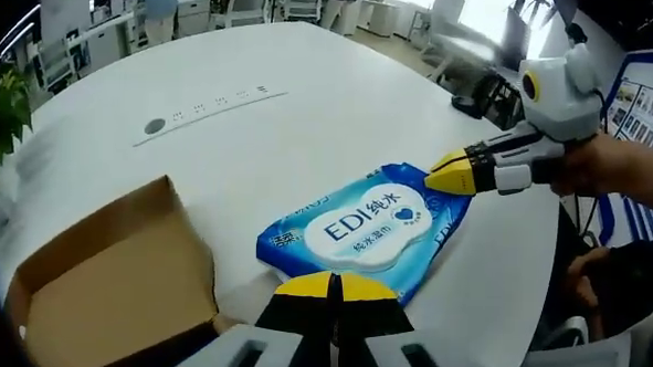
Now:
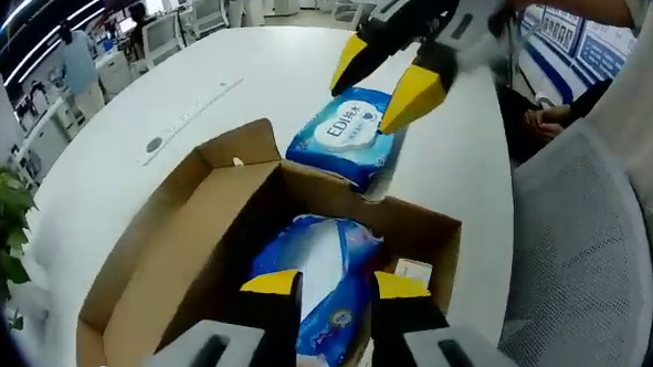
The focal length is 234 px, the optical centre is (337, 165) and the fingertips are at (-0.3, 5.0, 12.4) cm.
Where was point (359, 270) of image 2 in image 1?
out of view
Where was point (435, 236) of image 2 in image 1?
out of view
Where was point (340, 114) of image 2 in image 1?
[363, 203]
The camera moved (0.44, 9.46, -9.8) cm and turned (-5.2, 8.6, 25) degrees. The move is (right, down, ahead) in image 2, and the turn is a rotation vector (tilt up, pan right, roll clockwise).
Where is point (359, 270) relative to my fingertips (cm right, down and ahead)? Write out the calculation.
In image 1: out of view, so can't triangulate
Depth by eye ≈ 16.3 cm
Right of the camera ≈ 1.7 cm
Down from the camera ≈ 7.9 cm
Offset = (right, down, depth) − fingertips = (1.7, 7.9, 16.3) − (-0.3, 5.0, 12.4) = (2.0, 2.9, 3.9) cm
Between the fingers? no
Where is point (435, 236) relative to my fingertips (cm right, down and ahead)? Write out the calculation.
In image 1: out of view, so can't triangulate
Depth by eye ≈ 16.4 cm
Right of the camera ≈ 7.7 cm
Down from the camera ≈ 5.5 cm
Offset = (right, down, depth) − fingertips = (7.7, 5.5, 16.4) − (-0.3, 5.0, 12.4) = (8.0, 0.5, 4.0) cm
Between the fingers? no
